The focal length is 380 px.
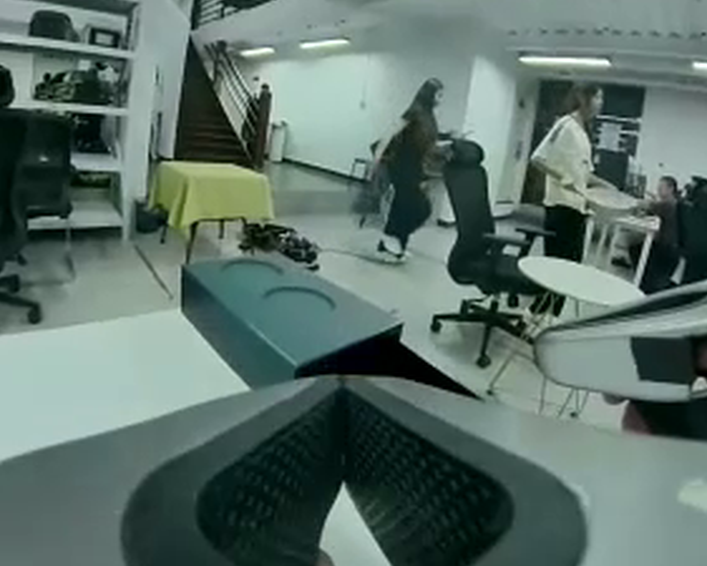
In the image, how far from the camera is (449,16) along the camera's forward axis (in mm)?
4239

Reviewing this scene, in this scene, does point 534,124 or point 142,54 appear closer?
point 142,54

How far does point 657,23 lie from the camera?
9.673ft

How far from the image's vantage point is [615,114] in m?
4.97

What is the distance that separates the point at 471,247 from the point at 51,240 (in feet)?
9.66

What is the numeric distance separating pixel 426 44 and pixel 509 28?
4.038 feet

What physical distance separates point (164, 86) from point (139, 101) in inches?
98.37

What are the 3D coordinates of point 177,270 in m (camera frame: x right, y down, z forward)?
(-1.204, -0.055, 2.485)

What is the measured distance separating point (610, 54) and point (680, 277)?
365.2 centimetres

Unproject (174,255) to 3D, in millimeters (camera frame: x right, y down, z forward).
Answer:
(-1337, -172, 2701)

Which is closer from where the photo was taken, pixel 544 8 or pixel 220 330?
pixel 220 330

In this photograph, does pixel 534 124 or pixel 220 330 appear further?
pixel 534 124

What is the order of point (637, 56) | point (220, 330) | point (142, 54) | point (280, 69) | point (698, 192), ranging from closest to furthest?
point (220, 330)
point (698, 192)
point (142, 54)
point (637, 56)
point (280, 69)

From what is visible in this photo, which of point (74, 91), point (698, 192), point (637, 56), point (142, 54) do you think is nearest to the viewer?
point (698, 192)

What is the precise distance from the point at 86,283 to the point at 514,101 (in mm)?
6010

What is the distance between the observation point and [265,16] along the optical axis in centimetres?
499.4

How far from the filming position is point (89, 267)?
2.22 metres

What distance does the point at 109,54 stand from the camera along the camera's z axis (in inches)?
82.11

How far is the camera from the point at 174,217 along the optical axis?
2339mm

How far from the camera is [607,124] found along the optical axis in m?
5.09

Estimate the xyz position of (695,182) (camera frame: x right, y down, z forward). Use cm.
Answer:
(213.6, -51.2, 185.1)

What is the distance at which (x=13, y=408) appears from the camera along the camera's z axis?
10.76 inches

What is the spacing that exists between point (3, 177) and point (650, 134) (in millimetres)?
7188
